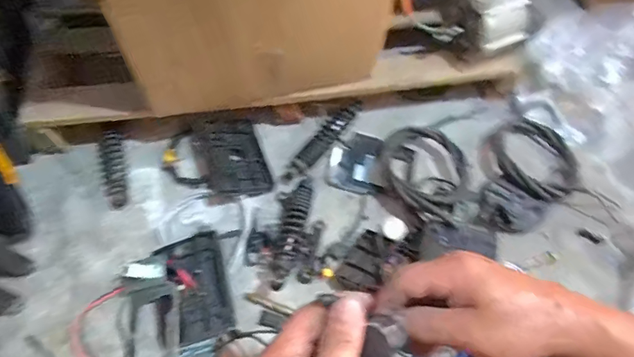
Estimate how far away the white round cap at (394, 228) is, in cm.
84.3
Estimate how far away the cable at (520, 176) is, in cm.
90.6
